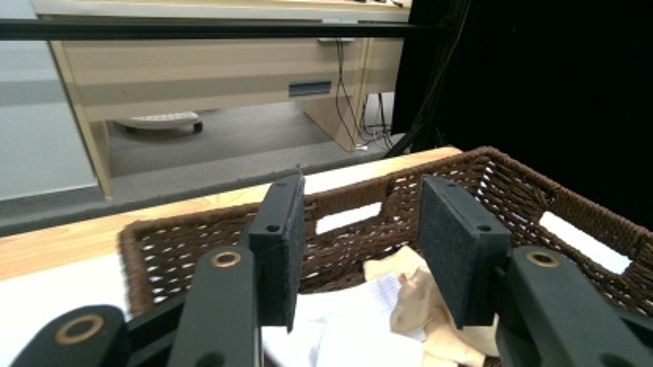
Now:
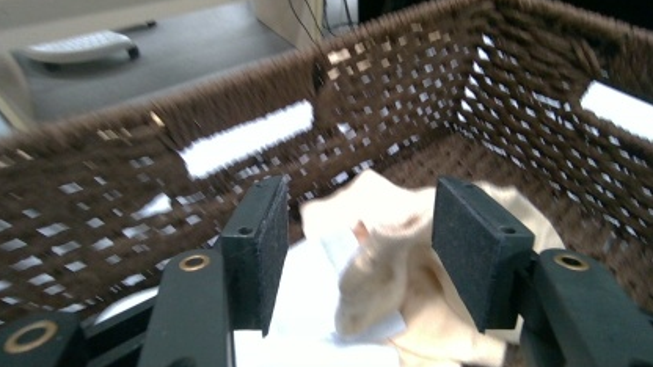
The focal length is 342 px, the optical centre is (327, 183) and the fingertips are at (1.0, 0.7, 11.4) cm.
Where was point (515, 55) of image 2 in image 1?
[502, 188]
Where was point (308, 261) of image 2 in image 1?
[368, 294]
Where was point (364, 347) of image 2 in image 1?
[404, 337]
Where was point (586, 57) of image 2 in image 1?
[539, 196]
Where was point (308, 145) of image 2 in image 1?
[376, 226]
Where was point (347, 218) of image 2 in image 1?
[394, 272]
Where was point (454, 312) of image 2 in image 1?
[455, 333]
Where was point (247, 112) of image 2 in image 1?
[352, 204]
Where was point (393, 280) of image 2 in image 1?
[424, 299]
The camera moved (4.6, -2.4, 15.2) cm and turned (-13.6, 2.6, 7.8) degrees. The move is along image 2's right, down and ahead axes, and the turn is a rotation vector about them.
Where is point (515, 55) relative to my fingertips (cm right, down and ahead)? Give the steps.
Match in image 1: (502, 188)
Lens distortion: small
With the camera's turn undone = (502, 188) rotated by (13.6, -2.6, -7.8) degrees = (482, 83)
Shift in x = 482 - 515 = -33 px
Pixels from centre = 482 - 327 = 155 px
Depth = (focal length * move right - pixels from centre * move ahead) / shift = (342 * 4.6 - 155 * 15.2) / (-33) = (1573.2 - 2356) / (-33) = -782.8 / (-33) = 23.7 cm
Right of the camera ≈ 13.2 cm
Down from the camera ≈ -9.0 cm
Offset = (right, down, depth) - fingertips = (13.2, -9.0, 23.7) - (1.0, 0.7, 11.4) = (12.2, -9.7, 12.3) cm
Would closing now pinch that exact spot? no
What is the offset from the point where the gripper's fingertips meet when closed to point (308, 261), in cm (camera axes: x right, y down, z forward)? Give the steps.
Match in image 1: (368, 294)
Lens distortion: small
With the camera's turn undone = (368, 294) rotated by (13.6, -2.6, -7.8) degrees = (359, 204)
Shift in y = 204 - 261 = -57 px
Pixels from centre = 204 - 183 = 21 px
Depth = (focal length * move down - pixels from centre * move ahead) / shift = (342 * (-2.4) - 21 * 15.2) / (-57) = (-820.8 - 319.2) / (-57) = -1140 / (-57) = 20.0 cm
Right of the camera = (x - centre x) * depth / focal length = (308 - 327) * 20.0 / 342 = -1.1 cm
Down from the camera = (y - centre y) * depth / focal length = (261 - 183) * 20.0 / 342 = 4.6 cm
Offset = (right, down, depth) - fingertips = (-1.1, 4.6, 20.0) - (1.0, 0.7, 11.4) = (-2.1, 3.9, 8.6) cm
Would closing now pinch that exact spot? no
